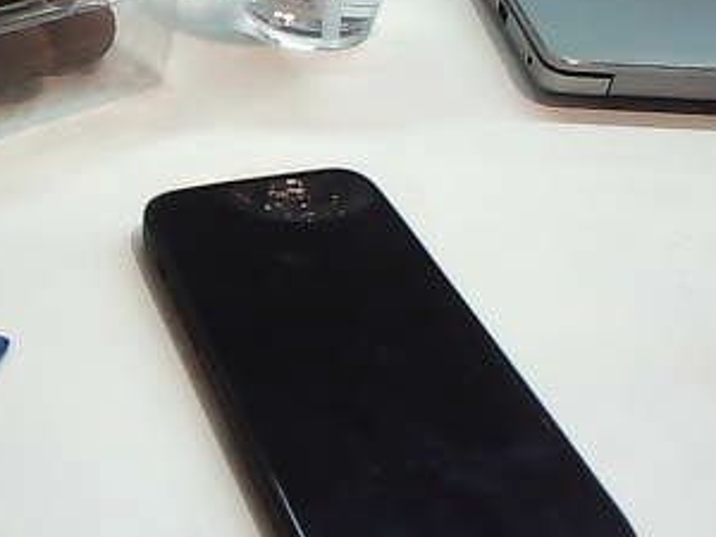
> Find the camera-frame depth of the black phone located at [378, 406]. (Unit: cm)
29 centimetres or so.
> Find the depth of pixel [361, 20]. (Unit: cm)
46 centimetres or so.
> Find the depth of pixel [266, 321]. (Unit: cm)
31 centimetres or so.
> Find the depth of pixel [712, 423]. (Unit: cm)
32 centimetres or so.
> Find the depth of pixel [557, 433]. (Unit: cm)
29 centimetres or so.
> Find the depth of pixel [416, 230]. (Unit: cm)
37 centimetres or so.
